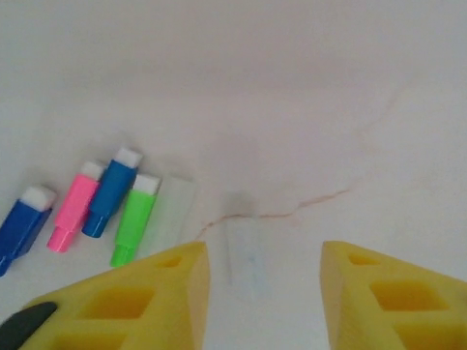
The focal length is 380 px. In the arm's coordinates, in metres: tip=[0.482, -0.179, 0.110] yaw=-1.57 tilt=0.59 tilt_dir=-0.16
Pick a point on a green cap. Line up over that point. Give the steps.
Green cap: pixel (134, 218)
Where the gripper would land: (244, 216)
Gap right in the picture ≈ -0.050 m
Gap up in the picture ≈ 0.001 m
Picture right, in the arm's axes = (cos(yaw), sin(yaw)) = (cos(-1.57), sin(-1.57)) = (0.001, -1.000)
Picture up, in the arm's axes = (-sin(yaw), cos(yaw)) = (1.000, 0.001)
Move = gap right × picture right + gap up × picture up = -0.050 × (0.001, -1.000) + 0.001 × (1.000, 0.001) = (0.001, 0.050) m
Target = tip + move = (0.482, -0.179) + (0.001, 0.050) = (0.483, -0.129) m
Distance to move = √(0.001² + 0.050²) = 0.050 m
Lined up before moving (within 0.02 m)? 0.050 ≥ 0.02, so no
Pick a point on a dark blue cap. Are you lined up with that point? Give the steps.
Dark blue cap: pixel (18, 228)
Where the gripper would land: (244, 216)
Gap right in the picture ≈ -0.099 m
Gap up in the picture ≈ -0.003 m
Picture right, in the arm's axes = (cos(yaw), sin(yaw)) = (cos(-1.57), sin(-1.57)) = (0.001, -1.000)
Picture up, in the arm's axes = (-sin(yaw), cos(yaw)) = (1.000, 0.001)
Move = gap right × picture right + gap up × picture up = -0.099 × (0.001, -1.000) + (-0.003) × (1.000, 0.001) = (-0.003, 0.099) m
Target = tip + move = (0.482, -0.179) + (-0.003, 0.099) = (0.479, -0.080) m
Distance to move = √((-0.003)² + 0.099²) = 0.099 m
Lined up (within 0.02 m)? 0.099 ≥ 0.02, so no
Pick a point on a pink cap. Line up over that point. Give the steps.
Pink cap: pixel (74, 205)
Where the gripper would land: (244, 216)
Gap right in the picture ≈ -0.075 m
Gap up in the picture ≈ 0.007 m
Picture right, in the arm's axes = (cos(yaw), sin(yaw)) = (cos(-1.57), sin(-1.57)) = (0.001, -1.000)
Picture up, in the arm's axes = (-sin(yaw), cos(yaw)) = (1.000, 0.001)
Move = gap right × picture right + gap up × picture up = -0.075 × (0.001, -1.000) + 0.007 × (1.000, 0.001) = (0.007, 0.075) m
Target = tip + move = (0.482, -0.179) + (0.007, 0.075) = (0.489, -0.104) m
Distance to move = √(0.007² + 0.075²) = 0.075 m
Lined up before moving (within 0.02 m)? 0.075 ≥ 0.02, so no
